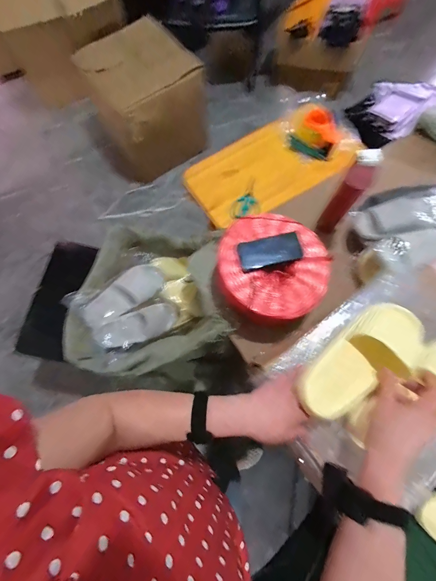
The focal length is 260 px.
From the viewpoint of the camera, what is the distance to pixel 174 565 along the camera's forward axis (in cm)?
22.6

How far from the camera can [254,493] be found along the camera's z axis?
1.13m

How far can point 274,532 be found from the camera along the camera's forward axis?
3.280ft

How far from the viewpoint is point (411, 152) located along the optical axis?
1.00 metres

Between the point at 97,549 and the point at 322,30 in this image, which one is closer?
the point at 97,549

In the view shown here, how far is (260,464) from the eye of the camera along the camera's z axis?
47.59 inches

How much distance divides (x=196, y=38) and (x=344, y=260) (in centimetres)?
182.7

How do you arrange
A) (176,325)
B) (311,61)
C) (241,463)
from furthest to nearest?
(311,61)
(241,463)
(176,325)

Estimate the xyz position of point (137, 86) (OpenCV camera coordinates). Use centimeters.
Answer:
(-48.9, -123.2, 159.6)

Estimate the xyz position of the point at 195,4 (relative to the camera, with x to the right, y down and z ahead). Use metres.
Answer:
(-0.134, -1.679, 1.551)

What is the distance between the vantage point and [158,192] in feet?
5.54

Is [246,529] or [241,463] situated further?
[241,463]

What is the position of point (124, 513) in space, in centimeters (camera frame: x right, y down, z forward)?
(-7.7, 18.4, 21.9)

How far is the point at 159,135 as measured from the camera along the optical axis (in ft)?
5.30

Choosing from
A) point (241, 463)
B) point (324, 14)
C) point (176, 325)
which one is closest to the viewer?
point (176, 325)

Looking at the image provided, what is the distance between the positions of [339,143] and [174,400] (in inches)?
38.30

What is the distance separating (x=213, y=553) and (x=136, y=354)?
610 millimetres

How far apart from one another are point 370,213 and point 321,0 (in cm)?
172.4

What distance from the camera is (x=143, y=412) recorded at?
0.36 metres

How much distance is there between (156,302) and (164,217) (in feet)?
3.20

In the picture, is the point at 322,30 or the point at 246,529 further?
the point at 322,30

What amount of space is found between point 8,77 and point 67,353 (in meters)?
2.19

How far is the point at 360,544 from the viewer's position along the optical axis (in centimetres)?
30.5
